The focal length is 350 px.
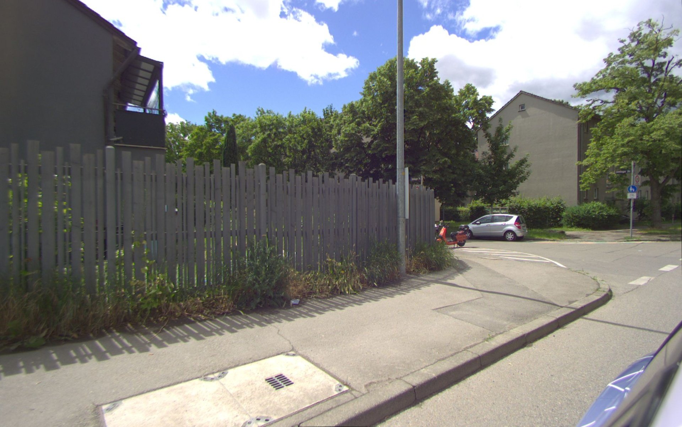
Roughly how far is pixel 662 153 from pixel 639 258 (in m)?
18.6

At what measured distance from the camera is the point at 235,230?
4.91 meters

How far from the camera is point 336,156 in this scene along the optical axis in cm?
3151

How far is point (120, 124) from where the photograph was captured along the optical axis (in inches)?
392

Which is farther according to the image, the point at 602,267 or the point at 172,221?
the point at 602,267

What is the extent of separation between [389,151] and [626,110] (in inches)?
621

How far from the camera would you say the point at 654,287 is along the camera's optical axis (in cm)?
705

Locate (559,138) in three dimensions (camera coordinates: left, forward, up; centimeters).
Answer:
(-1934, 3061, 587)

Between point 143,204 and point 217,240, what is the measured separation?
99 cm

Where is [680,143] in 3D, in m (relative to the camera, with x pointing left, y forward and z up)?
(-18.86, 19.33, 3.44)

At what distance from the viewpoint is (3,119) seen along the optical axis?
863 cm

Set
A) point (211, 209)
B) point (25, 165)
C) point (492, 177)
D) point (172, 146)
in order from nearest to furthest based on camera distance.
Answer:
point (25, 165) → point (211, 209) → point (492, 177) → point (172, 146)

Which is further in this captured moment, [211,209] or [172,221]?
[211,209]

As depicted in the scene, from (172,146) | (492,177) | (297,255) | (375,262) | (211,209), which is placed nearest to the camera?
(211,209)

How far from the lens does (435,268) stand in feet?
26.7

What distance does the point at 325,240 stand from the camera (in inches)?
234

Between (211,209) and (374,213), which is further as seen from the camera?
(374,213)

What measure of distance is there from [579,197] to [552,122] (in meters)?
6.64

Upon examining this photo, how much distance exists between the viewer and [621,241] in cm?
1814

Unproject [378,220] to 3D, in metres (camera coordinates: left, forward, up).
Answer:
(-0.83, 6.99, -0.22)

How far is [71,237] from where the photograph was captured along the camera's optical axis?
3789 mm

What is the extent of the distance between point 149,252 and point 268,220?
161 cm

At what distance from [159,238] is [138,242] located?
234mm
